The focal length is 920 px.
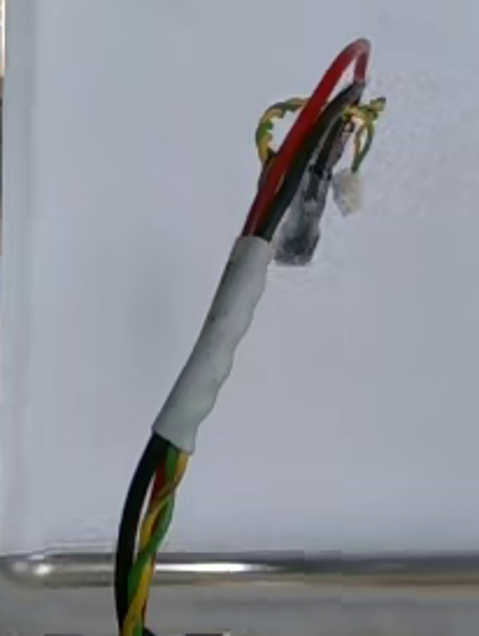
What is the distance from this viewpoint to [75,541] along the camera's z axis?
0.920ft

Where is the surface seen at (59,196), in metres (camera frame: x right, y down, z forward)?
(-0.052, -0.036, 0.262)

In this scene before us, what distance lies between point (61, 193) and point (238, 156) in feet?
0.173

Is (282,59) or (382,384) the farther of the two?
(382,384)

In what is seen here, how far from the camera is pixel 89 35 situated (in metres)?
0.255

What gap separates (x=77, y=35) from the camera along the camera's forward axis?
10.01 inches

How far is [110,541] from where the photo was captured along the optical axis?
282 millimetres

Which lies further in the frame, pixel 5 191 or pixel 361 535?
pixel 361 535

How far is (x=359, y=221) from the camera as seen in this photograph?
0.275 m

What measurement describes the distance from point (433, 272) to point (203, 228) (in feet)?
0.230

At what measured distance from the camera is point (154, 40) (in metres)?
0.257

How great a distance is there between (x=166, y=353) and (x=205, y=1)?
4.09 inches

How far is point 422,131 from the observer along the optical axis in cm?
27.3

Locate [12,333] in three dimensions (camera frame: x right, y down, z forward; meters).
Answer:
(-0.067, 0.004, 0.267)

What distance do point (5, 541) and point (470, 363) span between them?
14.9cm

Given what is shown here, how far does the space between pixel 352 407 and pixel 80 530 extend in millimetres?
90

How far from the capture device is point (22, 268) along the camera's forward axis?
26.4cm

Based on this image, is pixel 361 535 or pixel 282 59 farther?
pixel 361 535

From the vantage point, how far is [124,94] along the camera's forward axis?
0.259 m

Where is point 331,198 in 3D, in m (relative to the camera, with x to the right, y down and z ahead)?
(0.027, -0.036, 0.274)

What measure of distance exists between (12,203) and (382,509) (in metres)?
0.145
